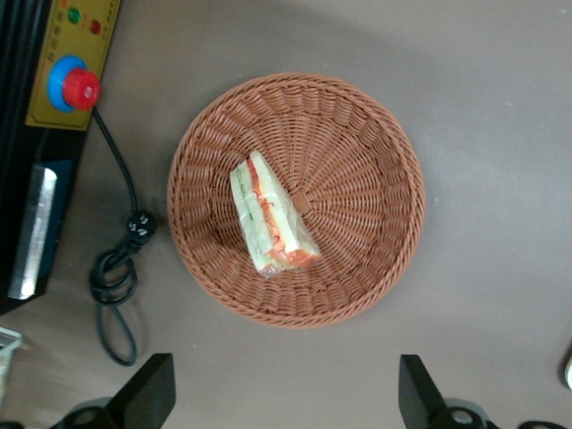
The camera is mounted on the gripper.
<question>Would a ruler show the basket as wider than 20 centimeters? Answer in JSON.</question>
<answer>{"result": true}</answer>
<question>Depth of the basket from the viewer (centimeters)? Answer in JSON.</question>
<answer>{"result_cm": 47.6}</answer>
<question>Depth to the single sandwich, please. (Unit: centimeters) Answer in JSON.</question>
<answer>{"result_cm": 39.1}</answer>
